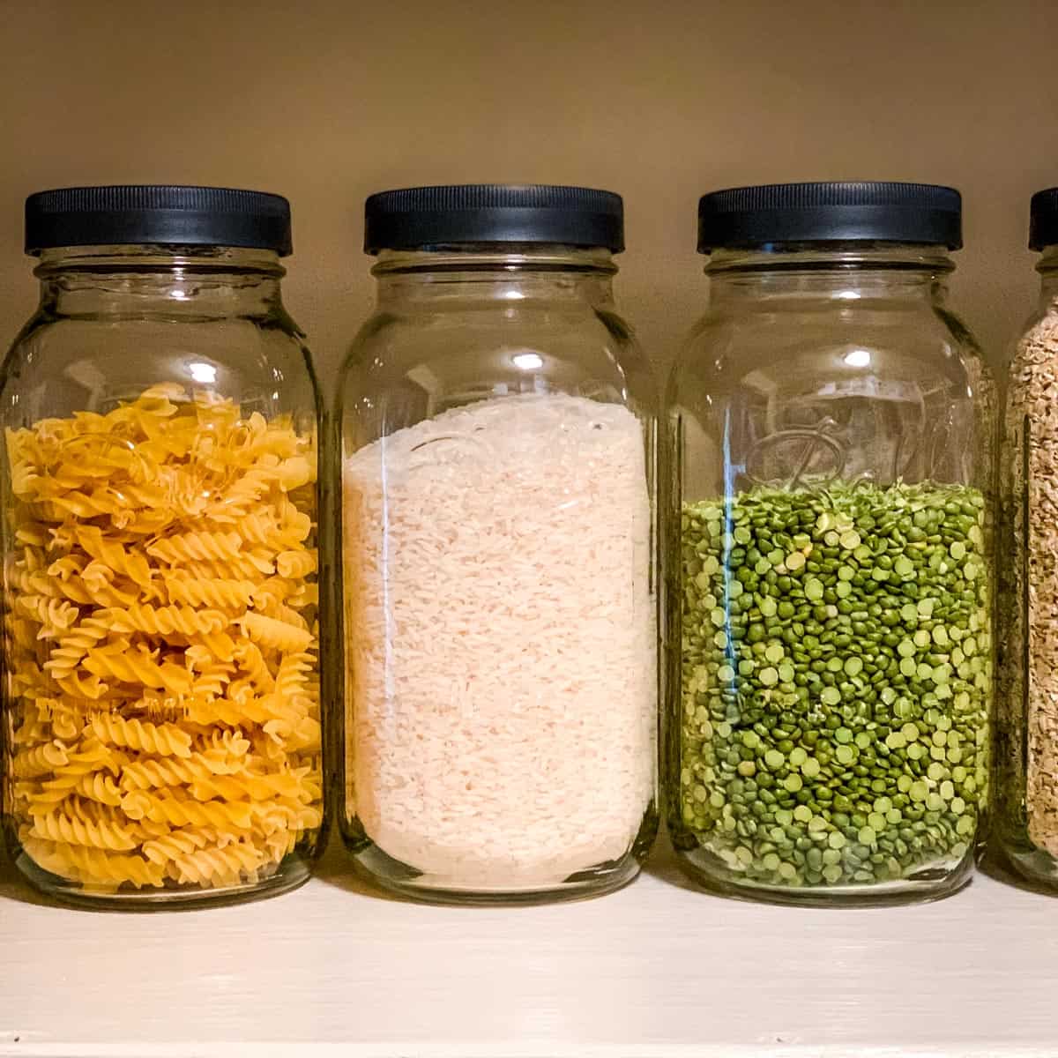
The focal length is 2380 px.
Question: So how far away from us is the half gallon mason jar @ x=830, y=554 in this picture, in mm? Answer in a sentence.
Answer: The half gallon mason jar @ x=830, y=554 is at a depth of 796 mm.

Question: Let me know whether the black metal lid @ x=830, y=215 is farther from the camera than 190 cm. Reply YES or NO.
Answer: NO

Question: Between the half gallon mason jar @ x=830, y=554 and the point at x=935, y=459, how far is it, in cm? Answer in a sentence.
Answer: The point at x=935, y=459 and the half gallon mason jar @ x=830, y=554 are 5.6 cm apart.

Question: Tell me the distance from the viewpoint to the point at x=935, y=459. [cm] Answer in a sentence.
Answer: The point at x=935, y=459 sits 81.9 cm from the camera.

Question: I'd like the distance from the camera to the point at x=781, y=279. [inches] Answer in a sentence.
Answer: The distance from the camera to the point at x=781, y=279 is 32.8 in.

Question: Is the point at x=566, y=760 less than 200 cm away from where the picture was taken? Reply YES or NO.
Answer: YES

